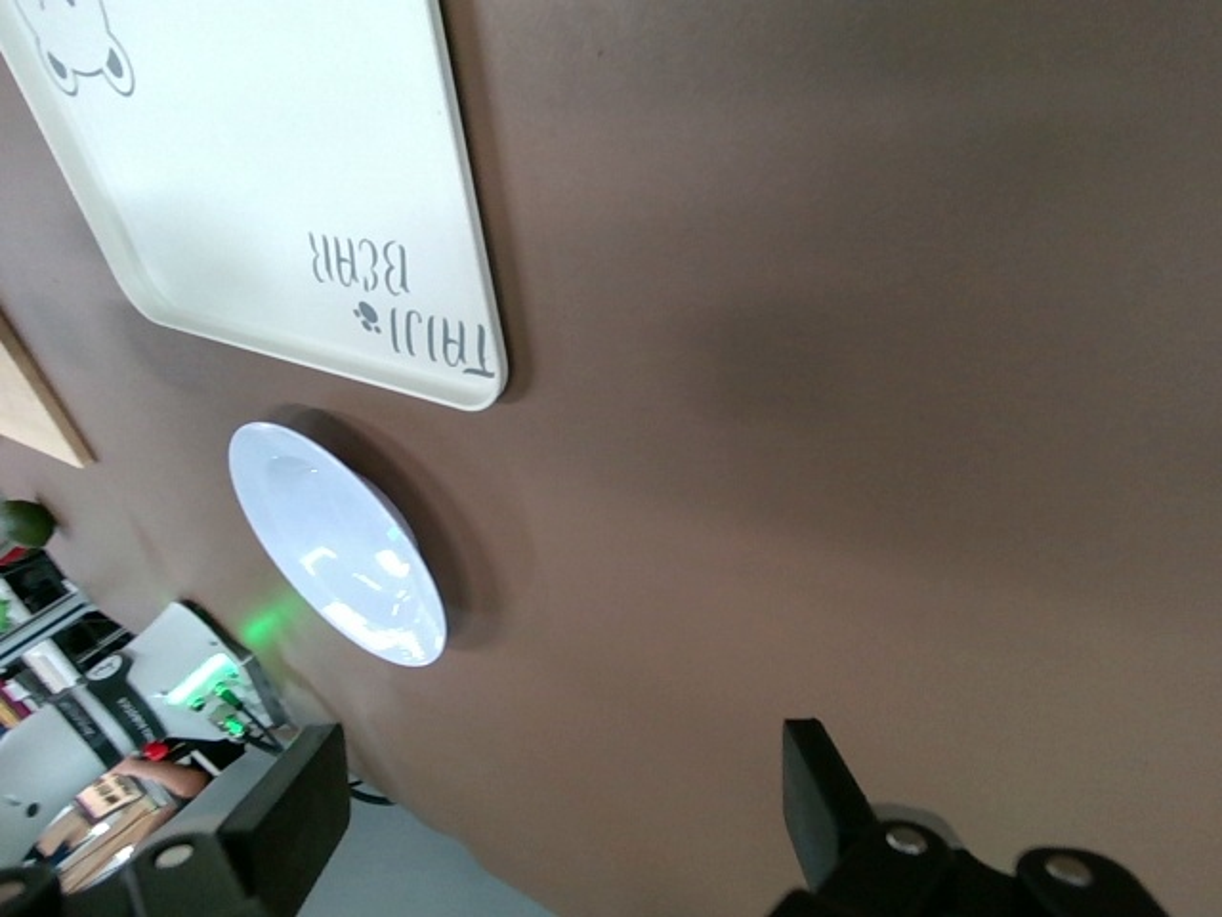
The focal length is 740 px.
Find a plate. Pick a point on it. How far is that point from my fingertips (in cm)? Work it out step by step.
Where the fingertips would meet: at (567, 730), depth ≈ 16.4 cm
Plate: at (329, 530), depth ≈ 57.9 cm
Forward = object depth - fingertip depth = 57.9 - 16.4 = 41.5 cm
Right of the fingertips ≈ -21.4 cm
Down from the fingertips ≈ -0.6 cm
Distance = √(forward² + right² + down²) = √(41.5² + (-21.4)² + (-0.6)²) = 46.7 cm
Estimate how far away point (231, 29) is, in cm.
35.6
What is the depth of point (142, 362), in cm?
64.4
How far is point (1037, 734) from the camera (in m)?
0.315
